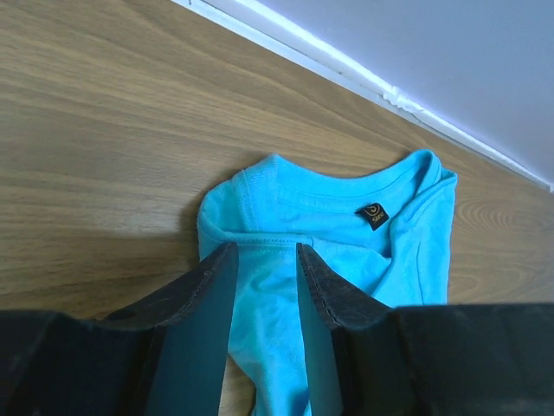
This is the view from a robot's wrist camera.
Measured in 3D, the distance from the spot at pixel <184, 269> to the spot at pixel <78, 371> is 11.4 cm.
The camera is separated from the spot at pixel <162, 135> by 14.7 cm.
From the spot at pixel <87, 196> to the spot at pixel <259, 256> it is 7.9 cm.
The range from the camera to the spot at pixel <415, 22> is 19.1 cm.
From where the picture was taken, the spot at pixel <184, 269> is about 15.5 cm away.
Measured from the camera, the farther of the spot at pixel <87, 196> and the spot at pixel <78, 371> is the spot at pixel <87, 196>.
The spot at pixel <259, 256> appears at a camera distance of 16.6 cm.
